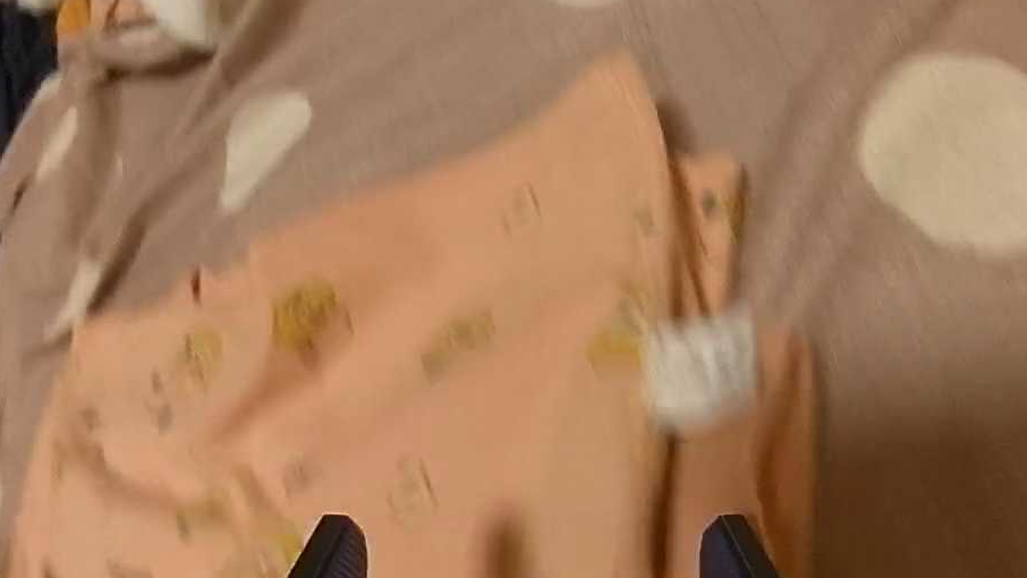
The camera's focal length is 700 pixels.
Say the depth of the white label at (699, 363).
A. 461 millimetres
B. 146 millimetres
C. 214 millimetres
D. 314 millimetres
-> B
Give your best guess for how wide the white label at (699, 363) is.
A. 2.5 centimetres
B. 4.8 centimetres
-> A
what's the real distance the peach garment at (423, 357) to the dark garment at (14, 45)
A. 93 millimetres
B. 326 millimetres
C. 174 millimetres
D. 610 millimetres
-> D
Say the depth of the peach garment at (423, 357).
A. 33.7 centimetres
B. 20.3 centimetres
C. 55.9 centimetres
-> B
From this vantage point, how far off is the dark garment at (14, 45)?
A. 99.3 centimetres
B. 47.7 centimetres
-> B
